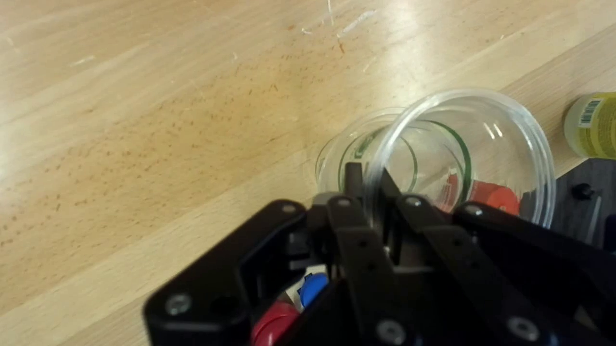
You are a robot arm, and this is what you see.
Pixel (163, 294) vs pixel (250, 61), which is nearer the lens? pixel (163, 294)
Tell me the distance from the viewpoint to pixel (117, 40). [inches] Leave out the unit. 10.2
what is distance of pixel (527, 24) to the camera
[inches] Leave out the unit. 13.2
